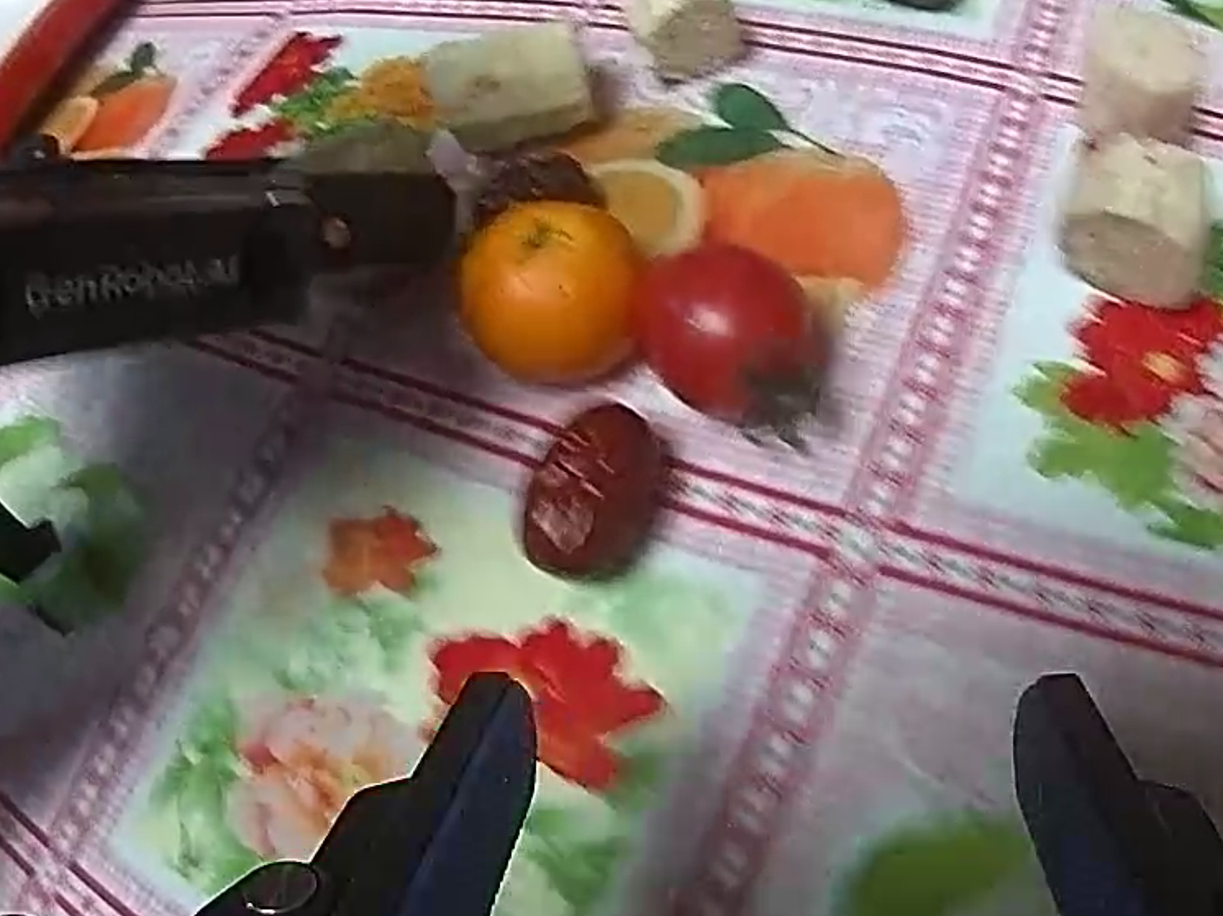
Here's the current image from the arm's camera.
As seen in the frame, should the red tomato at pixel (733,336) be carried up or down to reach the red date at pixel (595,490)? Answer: down
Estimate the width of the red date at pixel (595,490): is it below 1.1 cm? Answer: no
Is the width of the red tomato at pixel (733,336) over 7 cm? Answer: no
